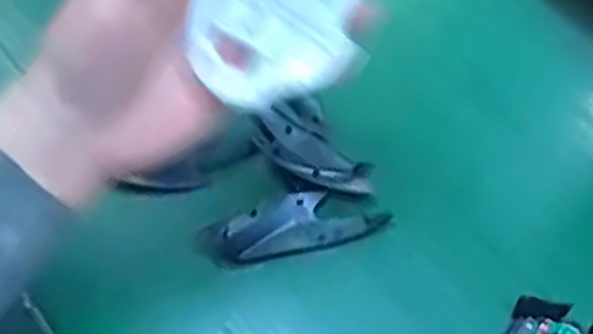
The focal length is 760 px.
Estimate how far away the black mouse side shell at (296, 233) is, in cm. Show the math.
Endpoints: (203, 251), (389, 212)
True span ≈ 10.4 cm
Span in pixels = √((389 − 203)² + (251 − 212)²) = 190 px
Distance = focal length × true span / span in pixels = 760 × 10.4 / 190 = 41.6 cm
